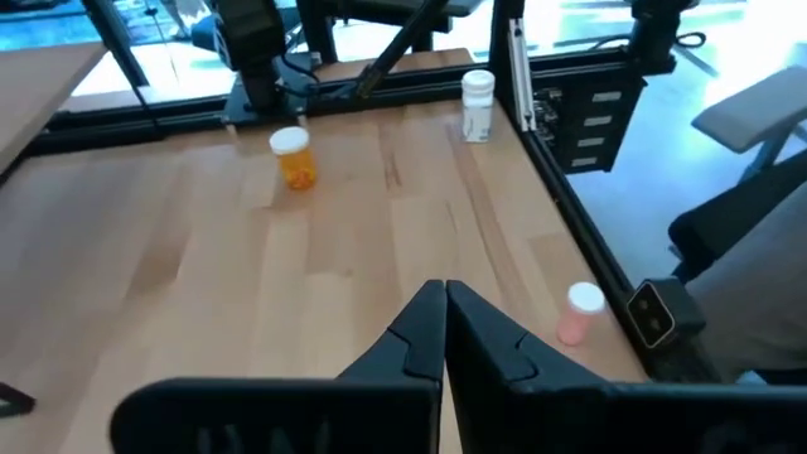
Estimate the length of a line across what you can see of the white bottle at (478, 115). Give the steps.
Actual size ≈ 9.1 cm
Opposite edges: (478, 69), (478, 141)
Apparent size = 141 - 69 = 72 px
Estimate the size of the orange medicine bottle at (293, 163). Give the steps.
Actual size ≈ 7.5 cm
Opposite edges: (286, 127), (299, 189)
Apparent size = sqrt((299 - 286)^2 + (189 - 127)^2) = 63 px
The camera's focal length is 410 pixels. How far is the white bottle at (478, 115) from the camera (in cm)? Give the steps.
Distance from the camera = focal length * actual size / apparent size = 410 * 9.1 / 72 = 51.8 cm
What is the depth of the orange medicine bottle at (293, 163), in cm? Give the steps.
Distance from the camera = focal length * actual size / apparent size = 410 * 7.5 / 63 = 48.8 cm
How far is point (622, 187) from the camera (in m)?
1.636
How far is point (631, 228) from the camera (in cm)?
148.7
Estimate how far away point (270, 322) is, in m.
0.387
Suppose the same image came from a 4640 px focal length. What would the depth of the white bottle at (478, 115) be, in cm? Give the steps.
Distance from the camera = focal length * actual size / apparent size = 4640 * 9.1 / 72 = 586.4 cm
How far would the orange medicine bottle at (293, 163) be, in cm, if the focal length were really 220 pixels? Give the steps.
Distance from the camera = focal length * actual size / apparent size = 220 * 7.5 / 63 = 26.2 cm
